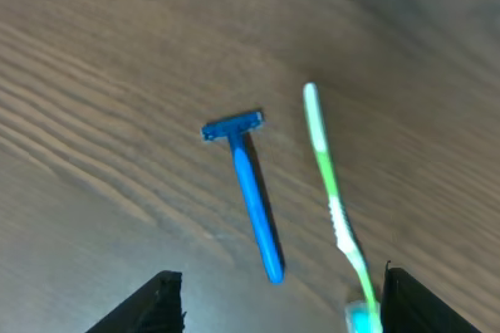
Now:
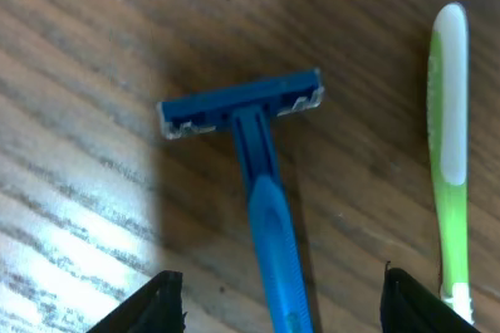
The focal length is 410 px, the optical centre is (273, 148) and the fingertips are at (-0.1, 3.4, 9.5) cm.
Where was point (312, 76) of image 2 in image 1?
[255, 113]
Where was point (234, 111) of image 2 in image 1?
[227, 128]
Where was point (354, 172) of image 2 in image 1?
[281, 154]
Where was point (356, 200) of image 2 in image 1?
[284, 166]
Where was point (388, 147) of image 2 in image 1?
[295, 143]
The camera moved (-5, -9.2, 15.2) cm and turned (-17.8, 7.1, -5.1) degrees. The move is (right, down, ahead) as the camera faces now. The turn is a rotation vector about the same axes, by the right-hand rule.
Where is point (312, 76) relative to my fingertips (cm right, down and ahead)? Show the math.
In image 1: (255, 113)
Lens distortion: small
Corrected for the turn = (255, 113) rotated by (17.8, -7.1, 5.1) degrees = (209, -29)
Shift in y = -29 − 76 = -105 px
Pixels from centre = -29 − 148 = -177 px
Depth = (focal length × move down − pixels from centre × move ahead) / shift = (410 × (-9.2) − (-177) × 15.2) / (-105) = (-3772 − (-2690.4)) / (-105) = -1081.6 / (-105) = 10.3 cm
Right of the camera = (x − centre x) × depth / focal length = (312 − 273) × 10.3 / 410 = 1.0 cm
Down from the camera = (y − centre y) × depth / focal length = (76 − 148) × 10.3 / 410 = -1.8 cm
From the fingertips = (right, down, depth) − fingertips = (1.0, -1.8, 10.3) − (-0.1, 3.4, 9.5) = (1.1, -5.2, 0.8) cm
Between the fingers? no
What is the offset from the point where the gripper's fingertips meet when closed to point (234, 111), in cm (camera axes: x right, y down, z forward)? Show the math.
In image 1: (227, 128)
Lens distortion: small
Corrected for the turn = (227, 128) rotated by (17.8, -7.1, 5.1) degrees = (177, -15)
Shift in y = -15 − 111 = -126 px
Pixels from centre = -15 − 148 = -163 px
Depth = (focal length × move down − pixels from centre × move ahead) / shift = (410 × (-9.2) − (-163) × 15.2) / (-126) = (-3772 − (-2477.6)) / (-126) = -1294.4 / (-126) = 10.3 cm
Right of the camera = (x − centre x) × depth / focal length = (234 − 273) × 10.3 / 410 = -1.0 cm
Down from the camera = (y − centre y) × depth / focal length = (111 − 148) × 10.3 / 410 = -0.9 cm
From the fingertips = (right, down, depth) − fingertips = (-1.0, -0.9, 10.3) − (-0.1, 3.4, 9.5) = (-0.9, -4.3, 0.8) cm
Between the fingers? no
